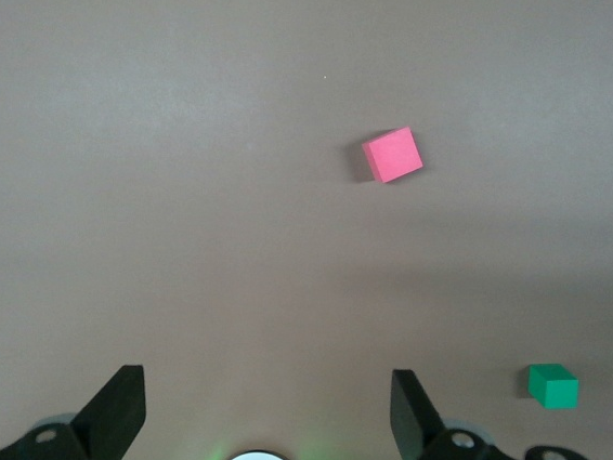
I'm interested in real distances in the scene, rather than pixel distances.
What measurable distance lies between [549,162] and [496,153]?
83 mm

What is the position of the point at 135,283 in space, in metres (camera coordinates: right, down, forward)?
(-0.280, 0.087, 0.678)

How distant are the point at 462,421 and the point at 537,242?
1.086 ft

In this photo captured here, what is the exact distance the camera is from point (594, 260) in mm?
675

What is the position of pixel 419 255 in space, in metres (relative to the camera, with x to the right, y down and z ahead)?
(0.179, 0.041, 0.672)

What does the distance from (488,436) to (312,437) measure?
308 mm

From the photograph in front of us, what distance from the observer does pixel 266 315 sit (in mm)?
690

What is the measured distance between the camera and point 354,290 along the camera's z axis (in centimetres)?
68.2

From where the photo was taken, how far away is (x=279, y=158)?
642 mm

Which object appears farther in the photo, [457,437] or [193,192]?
[193,192]

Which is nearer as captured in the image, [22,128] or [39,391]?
[22,128]

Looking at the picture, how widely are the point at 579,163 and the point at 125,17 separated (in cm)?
71.2

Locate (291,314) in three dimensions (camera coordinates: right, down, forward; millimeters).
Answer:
(-24, 139, 689)

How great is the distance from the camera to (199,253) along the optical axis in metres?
0.669

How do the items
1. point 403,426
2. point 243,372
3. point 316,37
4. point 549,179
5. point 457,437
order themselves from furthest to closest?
point 243,372
point 549,179
point 316,37
point 403,426
point 457,437

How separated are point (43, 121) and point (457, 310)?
0.716 m

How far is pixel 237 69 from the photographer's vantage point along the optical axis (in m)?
0.617

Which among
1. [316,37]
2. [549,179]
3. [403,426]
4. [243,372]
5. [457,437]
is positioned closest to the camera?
[457,437]

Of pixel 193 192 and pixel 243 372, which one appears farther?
pixel 243 372

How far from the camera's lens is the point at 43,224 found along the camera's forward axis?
0.658 m

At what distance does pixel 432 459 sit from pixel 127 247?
2.139 ft

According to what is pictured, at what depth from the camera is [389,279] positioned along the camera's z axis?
679 millimetres

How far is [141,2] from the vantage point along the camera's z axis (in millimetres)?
598
